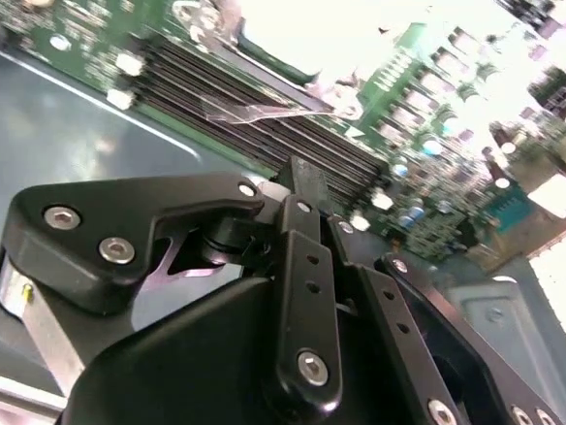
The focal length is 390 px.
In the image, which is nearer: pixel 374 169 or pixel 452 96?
pixel 452 96

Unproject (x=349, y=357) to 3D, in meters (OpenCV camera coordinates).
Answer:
(0.014, 0.031, 0.082)

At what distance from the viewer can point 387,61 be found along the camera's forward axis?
18.2 centimetres

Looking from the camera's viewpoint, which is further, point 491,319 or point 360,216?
point 360,216

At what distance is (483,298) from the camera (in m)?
0.200

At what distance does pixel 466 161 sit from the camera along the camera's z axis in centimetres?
21.4

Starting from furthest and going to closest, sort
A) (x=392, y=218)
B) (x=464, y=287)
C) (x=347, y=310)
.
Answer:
(x=392, y=218)
(x=464, y=287)
(x=347, y=310)

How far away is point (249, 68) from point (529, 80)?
13.3cm

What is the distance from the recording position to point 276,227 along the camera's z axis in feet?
0.374

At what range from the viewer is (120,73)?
183 mm

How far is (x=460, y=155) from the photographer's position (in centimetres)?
21.2

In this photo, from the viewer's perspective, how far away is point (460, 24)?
16.9cm

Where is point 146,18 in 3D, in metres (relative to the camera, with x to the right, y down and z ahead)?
(-0.066, -0.093, 0.180)

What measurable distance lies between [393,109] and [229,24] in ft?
0.295

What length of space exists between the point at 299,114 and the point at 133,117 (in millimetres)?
93

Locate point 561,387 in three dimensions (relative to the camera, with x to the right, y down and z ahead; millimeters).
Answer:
(116, 73, 163)

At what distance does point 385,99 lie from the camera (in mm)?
195

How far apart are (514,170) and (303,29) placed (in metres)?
0.136

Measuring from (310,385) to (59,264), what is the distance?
49 millimetres

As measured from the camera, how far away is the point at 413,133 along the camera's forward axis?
205 mm

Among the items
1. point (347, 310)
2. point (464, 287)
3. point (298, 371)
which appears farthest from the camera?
point (464, 287)

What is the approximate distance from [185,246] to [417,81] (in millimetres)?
140

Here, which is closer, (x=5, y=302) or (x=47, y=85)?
(x=5, y=302)
